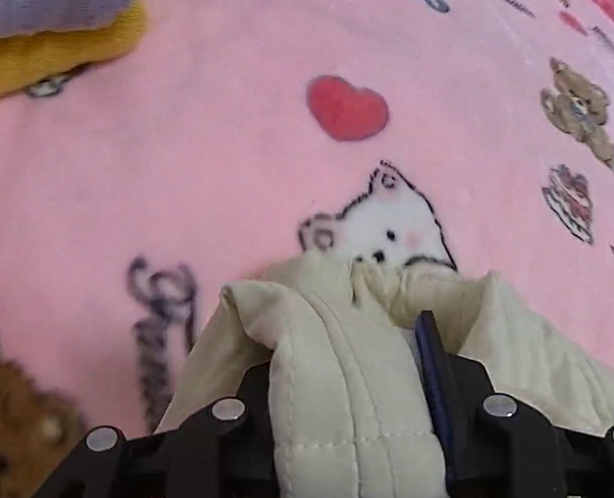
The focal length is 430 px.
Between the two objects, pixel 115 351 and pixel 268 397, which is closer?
pixel 268 397

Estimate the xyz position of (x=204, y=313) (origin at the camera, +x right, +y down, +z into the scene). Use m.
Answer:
(-0.073, 0.045, 0.293)

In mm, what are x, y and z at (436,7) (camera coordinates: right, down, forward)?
(174, -343, 514)

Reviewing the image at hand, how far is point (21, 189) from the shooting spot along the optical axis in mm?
278

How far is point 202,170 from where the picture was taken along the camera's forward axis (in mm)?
329

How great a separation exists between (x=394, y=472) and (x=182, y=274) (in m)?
0.252

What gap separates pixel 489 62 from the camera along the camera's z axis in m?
0.507

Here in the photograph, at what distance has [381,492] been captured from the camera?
68mm

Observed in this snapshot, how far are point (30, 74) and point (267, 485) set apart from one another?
0.377 meters

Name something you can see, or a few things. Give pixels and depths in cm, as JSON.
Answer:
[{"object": "cream jacket", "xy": [348, 426], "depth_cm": 7.6}, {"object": "blanket", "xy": [238, 123], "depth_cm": 35.3}]

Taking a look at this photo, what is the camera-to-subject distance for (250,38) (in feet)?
1.286

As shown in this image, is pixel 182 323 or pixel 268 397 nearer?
pixel 268 397

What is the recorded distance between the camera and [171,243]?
0.992 ft

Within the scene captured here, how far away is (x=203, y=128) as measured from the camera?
0.342 metres

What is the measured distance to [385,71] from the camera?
429 millimetres

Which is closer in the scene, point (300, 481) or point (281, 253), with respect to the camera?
point (300, 481)

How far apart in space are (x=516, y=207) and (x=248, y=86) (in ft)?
1.003

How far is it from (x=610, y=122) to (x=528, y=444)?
74.1 centimetres
